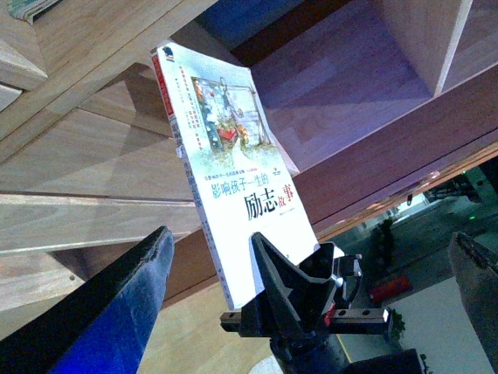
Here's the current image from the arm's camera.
Input: how far forward must the claw go to be level with the paperback at (231, 155)
Measure in millimeters. Format: JSON
Output: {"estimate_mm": 183}
Input: Give the horizontal offset in the image from the fingertips to the paperback at (231, 155). Measure in millimeters. Format: JSON Positive means left.
Output: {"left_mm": 48}
